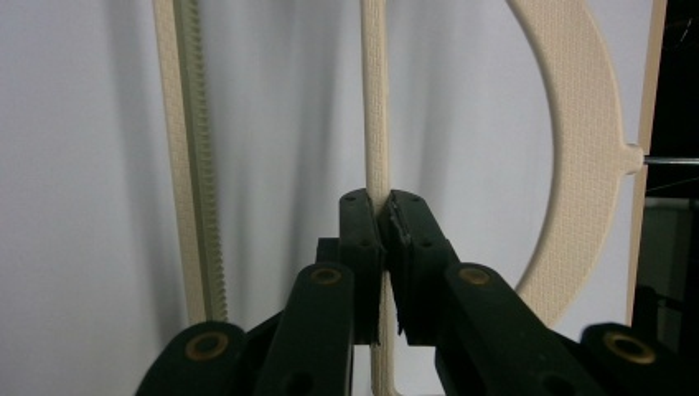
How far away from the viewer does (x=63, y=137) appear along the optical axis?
107 mm

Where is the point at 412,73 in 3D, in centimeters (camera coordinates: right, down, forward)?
(3.2, -6.2, 17.8)

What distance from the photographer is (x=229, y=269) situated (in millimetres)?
134

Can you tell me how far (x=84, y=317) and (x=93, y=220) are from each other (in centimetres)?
3.1

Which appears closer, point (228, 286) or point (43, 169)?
point (43, 169)

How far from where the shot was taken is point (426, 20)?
0.593ft

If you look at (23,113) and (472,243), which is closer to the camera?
(23,113)

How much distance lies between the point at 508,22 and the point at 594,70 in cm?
15.6

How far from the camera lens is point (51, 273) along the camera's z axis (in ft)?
0.351

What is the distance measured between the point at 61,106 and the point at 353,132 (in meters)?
0.104

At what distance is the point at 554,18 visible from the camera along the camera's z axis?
85 mm

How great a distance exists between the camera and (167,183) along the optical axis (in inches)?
4.82

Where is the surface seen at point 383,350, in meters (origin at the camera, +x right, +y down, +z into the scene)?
(0.009, 0.039, 0.092)

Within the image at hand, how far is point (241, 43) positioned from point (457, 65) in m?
0.118

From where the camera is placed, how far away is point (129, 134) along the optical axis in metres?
0.116

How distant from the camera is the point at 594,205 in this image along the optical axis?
0.296ft

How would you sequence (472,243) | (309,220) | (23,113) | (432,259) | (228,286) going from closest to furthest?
(432,259) < (23,113) < (228,286) < (309,220) < (472,243)
